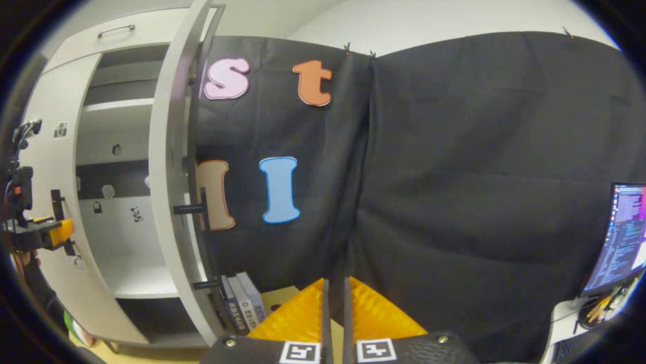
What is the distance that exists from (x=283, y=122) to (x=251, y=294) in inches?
32.89

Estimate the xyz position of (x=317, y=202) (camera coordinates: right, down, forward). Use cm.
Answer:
(-3.0, 11.5, 111.8)

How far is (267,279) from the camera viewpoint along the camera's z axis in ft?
3.48

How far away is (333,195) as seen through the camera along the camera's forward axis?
1.13 metres

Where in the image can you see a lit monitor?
(628, 231)

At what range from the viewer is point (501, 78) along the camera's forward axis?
1.654ft

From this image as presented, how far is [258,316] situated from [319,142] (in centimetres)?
92.0

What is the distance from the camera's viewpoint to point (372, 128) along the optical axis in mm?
1146

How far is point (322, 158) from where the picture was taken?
1121mm

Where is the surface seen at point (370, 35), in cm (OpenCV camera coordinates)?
(28.5, -105.7, 111.9)

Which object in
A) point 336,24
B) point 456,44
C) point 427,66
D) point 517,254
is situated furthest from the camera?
point 336,24

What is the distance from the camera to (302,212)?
1.11 metres

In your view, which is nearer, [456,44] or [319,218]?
[456,44]

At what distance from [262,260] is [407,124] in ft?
3.33

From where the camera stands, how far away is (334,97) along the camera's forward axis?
111.1 cm

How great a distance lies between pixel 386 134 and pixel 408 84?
303 millimetres

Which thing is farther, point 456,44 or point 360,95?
point 360,95

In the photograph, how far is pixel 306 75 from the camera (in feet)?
3.42
